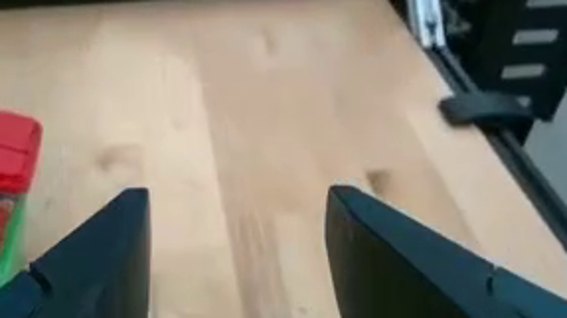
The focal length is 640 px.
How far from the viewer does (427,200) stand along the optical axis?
409 millimetres

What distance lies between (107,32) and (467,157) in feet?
0.99

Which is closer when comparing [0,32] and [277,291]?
[277,291]

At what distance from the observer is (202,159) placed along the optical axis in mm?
420

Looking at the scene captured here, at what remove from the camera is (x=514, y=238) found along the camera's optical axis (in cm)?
39.1

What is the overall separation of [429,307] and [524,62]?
26.28 inches

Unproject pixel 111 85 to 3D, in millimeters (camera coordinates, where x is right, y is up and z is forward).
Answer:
(-131, 55, 473)

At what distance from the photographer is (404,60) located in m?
0.52

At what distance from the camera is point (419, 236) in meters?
0.09

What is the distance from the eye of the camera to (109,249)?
0.257 ft

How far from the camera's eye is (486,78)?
2.288 ft

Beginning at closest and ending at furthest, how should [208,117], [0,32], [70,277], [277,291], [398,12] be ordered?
[70,277]
[277,291]
[208,117]
[0,32]
[398,12]

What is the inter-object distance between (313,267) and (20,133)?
0.565ft

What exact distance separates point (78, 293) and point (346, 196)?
1.95 inches

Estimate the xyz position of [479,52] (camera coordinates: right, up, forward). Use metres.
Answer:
(0.193, 0.109, 0.677)

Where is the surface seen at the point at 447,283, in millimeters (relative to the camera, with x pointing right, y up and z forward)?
(18, -13, 76)

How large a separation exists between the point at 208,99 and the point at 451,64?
194 millimetres

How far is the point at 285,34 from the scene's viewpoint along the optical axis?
1.777ft

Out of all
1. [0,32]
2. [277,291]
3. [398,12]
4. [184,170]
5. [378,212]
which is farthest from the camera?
[398,12]

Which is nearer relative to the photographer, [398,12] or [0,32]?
[0,32]

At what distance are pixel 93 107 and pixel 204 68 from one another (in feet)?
0.31

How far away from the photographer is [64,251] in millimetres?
77
